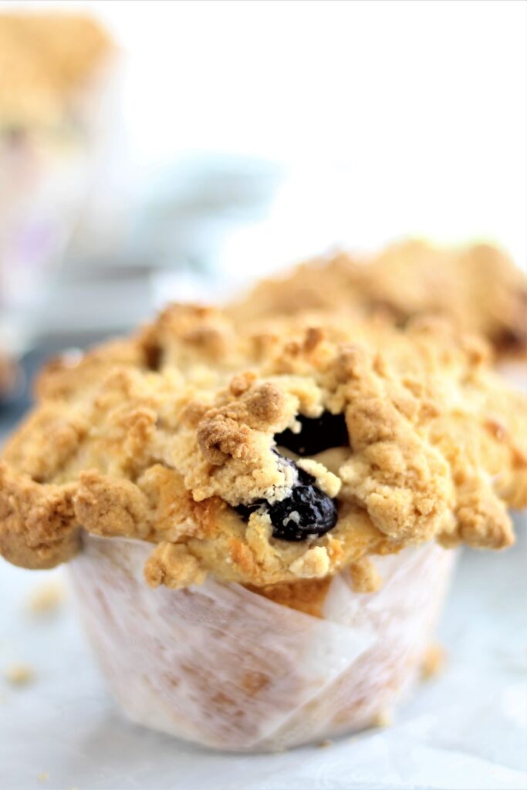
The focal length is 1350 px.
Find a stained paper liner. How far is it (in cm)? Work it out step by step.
Location: (257, 649)
Endpoints: (92, 643), (424, 649)
Apparent size = √((424 - 92)² + (649 - 643)²) = 332 px
Real size ≈ 5.8 cm
Distance from the camera = focal length · real size / apparent size = 1350 · 5.8 / 332 = 23.6 cm
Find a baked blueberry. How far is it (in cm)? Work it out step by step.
Location: (298, 511)
Endpoints: (240, 515), (336, 508)
Apparent size = √((336 - 240)² + (515 - 508)²) = 96 px
Real size ≈ 1.5 cm
Distance from the camera = focal length · real size / apparent size = 1350 · 1.5 / 96 = 21.1 cm
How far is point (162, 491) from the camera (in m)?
0.222
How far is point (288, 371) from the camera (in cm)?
24.0
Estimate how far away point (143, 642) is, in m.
0.237
